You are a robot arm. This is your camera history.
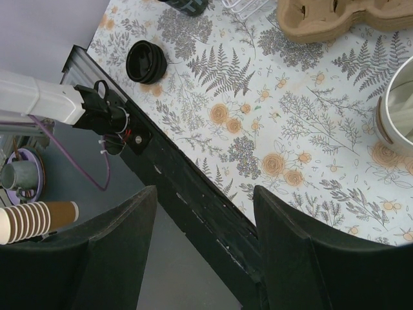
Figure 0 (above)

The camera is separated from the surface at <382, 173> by 371 millimeters.
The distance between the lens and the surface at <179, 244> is 560 millimeters.
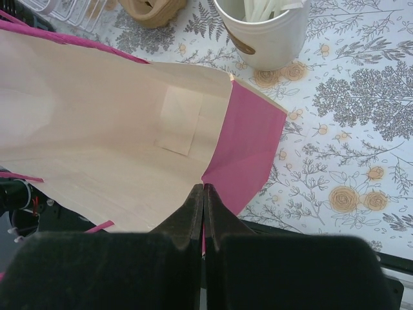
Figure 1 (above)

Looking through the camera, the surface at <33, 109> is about 236 millimeters away.
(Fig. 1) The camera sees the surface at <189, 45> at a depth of 432 millimeters.
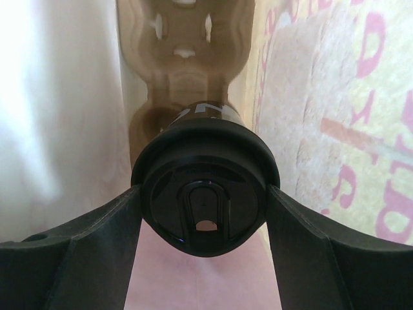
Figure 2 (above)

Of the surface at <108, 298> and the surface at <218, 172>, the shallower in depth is the surface at <108, 298>.
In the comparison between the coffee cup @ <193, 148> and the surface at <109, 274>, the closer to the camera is the surface at <109, 274>.
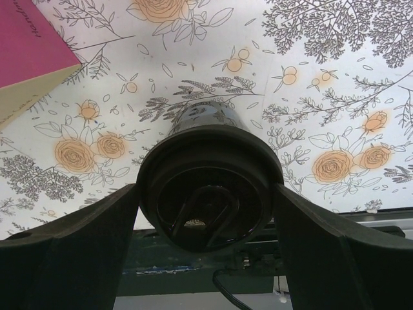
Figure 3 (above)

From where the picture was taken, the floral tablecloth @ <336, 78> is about 210 millimeters away.
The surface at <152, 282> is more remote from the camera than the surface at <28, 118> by 124 millimeters.
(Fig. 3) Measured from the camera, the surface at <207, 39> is 198 millimeters away.
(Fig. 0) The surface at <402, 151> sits 312 millimeters from the camera.
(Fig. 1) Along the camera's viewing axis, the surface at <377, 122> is 352 millimeters out.
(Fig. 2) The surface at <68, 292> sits 68 millimeters from the camera.
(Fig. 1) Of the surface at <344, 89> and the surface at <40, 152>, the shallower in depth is the surface at <40, 152>.
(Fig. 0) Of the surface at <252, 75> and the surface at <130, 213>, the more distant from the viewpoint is the surface at <252, 75>.
